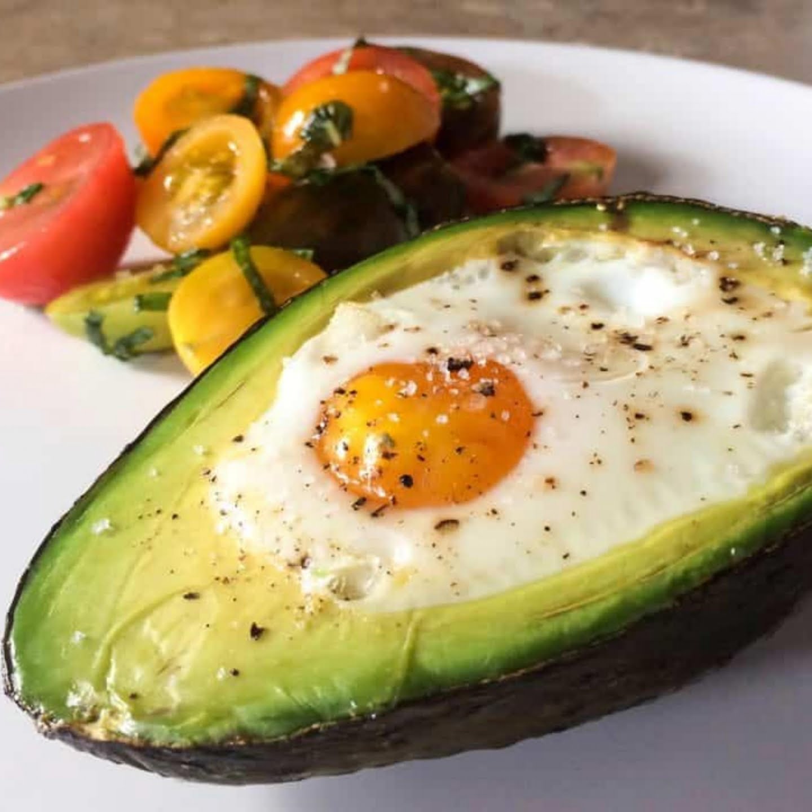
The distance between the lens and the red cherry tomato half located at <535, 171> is 32.7cm.
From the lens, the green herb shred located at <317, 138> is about 30.4cm away.
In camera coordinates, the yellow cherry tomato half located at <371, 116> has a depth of 30.4cm.
